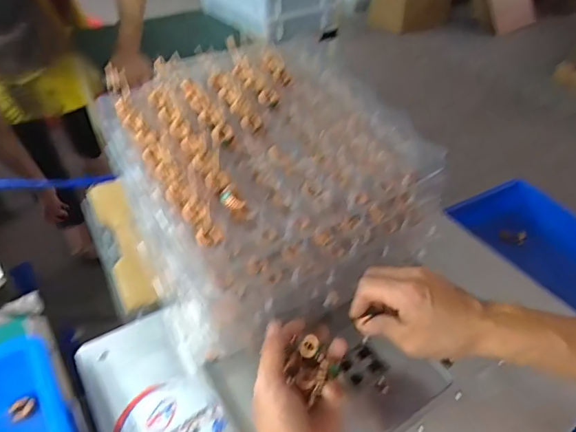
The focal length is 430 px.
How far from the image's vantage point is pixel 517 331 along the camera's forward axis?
355 millimetres

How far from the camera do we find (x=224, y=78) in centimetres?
52.0

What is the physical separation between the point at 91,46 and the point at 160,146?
3.633 ft

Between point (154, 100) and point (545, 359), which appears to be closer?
point (545, 359)

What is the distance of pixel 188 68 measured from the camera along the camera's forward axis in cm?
52.5

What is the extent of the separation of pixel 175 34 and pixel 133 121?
124.0cm

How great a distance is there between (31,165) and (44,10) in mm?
452

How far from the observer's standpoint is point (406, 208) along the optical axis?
1.528ft

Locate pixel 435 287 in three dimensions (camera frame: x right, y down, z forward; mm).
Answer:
(131, 64, 372)

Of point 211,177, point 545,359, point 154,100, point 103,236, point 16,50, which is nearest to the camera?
point 545,359

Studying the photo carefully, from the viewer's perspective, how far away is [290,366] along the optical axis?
416 millimetres

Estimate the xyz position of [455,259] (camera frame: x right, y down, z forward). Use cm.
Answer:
(23.4, 6.1, 58.1)

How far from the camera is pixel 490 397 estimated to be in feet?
1.42

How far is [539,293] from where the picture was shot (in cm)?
52.3

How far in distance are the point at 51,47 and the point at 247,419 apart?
993 mm

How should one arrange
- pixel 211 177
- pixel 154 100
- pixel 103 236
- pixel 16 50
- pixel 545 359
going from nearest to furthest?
pixel 545 359 → pixel 211 177 → pixel 154 100 → pixel 103 236 → pixel 16 50

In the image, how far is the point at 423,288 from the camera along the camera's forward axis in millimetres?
369

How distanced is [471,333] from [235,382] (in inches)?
9.59

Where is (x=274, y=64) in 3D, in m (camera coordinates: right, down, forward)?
(-0.017, -0.193, 0.548)

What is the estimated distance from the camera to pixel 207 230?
372 millimetres

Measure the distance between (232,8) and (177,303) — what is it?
1152mm

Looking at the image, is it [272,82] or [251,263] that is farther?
[272,82]

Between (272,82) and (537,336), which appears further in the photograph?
(272,82)
